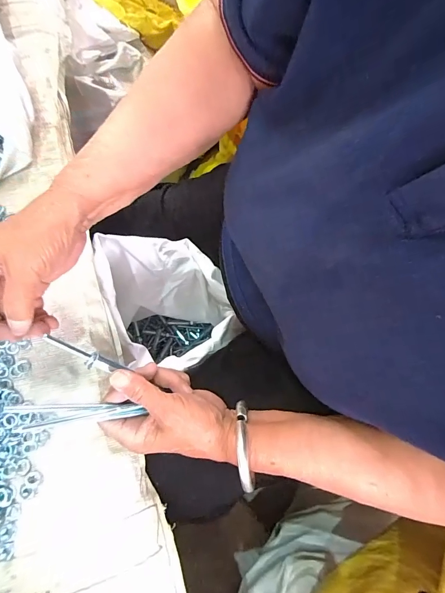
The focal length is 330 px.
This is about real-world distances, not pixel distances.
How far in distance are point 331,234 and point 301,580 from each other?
43.1 cm

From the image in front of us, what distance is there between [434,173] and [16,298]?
28.1 cm

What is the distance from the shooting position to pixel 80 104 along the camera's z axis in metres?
0.59

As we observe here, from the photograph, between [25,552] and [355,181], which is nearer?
[355,181]

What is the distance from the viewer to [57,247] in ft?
0.85

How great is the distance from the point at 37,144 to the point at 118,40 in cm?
42.1

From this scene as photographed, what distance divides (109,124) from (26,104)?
0.18 metres

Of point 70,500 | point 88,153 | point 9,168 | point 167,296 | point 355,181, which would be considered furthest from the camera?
point 167,296

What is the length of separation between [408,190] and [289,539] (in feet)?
1.64

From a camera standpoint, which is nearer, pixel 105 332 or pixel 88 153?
pixel 88 153

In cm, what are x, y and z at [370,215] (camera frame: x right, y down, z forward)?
(8.8, -4.9, 20.8)

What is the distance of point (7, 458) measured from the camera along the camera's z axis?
29.7 cm

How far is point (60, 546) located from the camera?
281 millimetres

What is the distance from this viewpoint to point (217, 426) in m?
0.29

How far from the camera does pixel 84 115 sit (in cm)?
61.6

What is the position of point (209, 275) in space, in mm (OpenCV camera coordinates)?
(-23, -33, 539)

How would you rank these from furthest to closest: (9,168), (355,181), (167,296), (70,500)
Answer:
1. (167,296)
2. (9,168)
3. (70,500)
4. (355,181)

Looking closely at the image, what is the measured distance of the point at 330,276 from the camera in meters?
0.25

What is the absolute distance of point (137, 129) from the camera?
279 mm

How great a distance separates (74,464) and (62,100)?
0.44 metres

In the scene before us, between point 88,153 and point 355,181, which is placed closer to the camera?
point 355,181

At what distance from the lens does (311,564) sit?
1.372ft

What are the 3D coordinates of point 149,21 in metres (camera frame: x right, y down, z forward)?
(-0.152, -0.564, 0.685)
